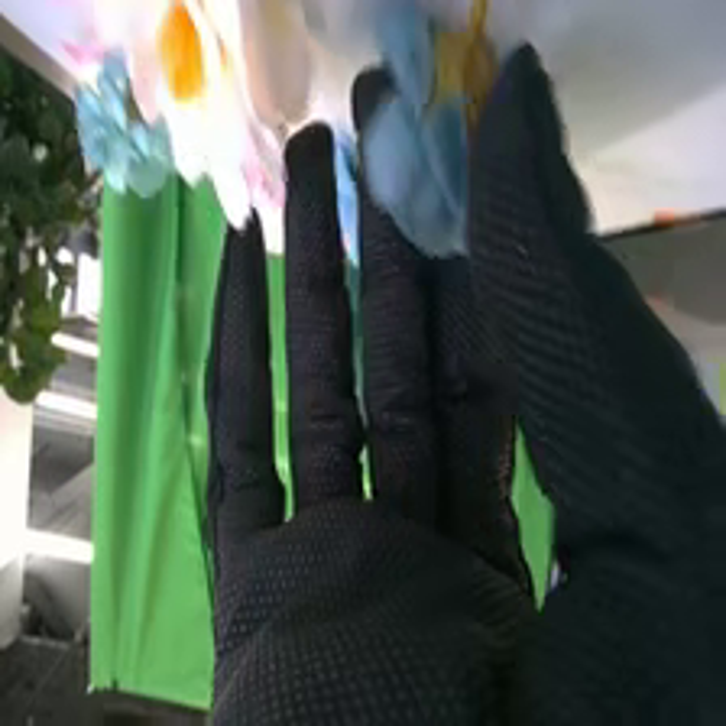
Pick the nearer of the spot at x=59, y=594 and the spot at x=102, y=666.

Pretty sure it's the spot at x=102, y=666.

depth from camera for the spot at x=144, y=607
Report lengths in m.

Its depth is about 1.31 metres.

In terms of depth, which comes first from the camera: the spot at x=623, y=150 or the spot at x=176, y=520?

That's the spot at x=623, y=150.

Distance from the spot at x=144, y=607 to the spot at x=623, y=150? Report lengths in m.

Straight line: 1.58 metres.

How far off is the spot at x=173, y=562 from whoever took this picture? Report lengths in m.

It's roughly 1.29 metres from the lens.

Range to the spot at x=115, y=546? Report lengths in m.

Somewhere near 1.27 metres.

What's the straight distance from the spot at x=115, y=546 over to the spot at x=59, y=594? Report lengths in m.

Roughly 1.84 metres.

